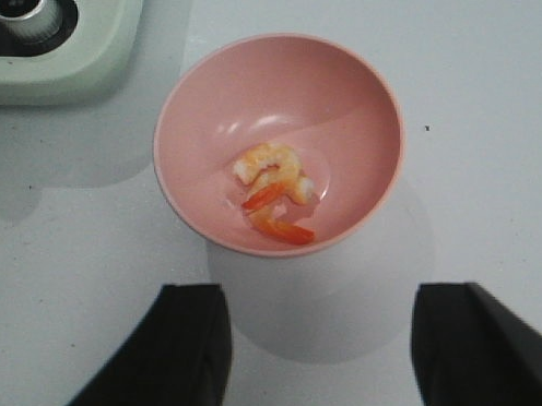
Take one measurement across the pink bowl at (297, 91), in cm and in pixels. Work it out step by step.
True size ≈ 13.2 cm
Edges: (154, 145), (402, 145)
Apparent size = 402 − 154 = 248 px
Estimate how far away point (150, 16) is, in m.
0.399
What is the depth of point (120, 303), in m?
0.314
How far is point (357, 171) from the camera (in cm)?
31.9
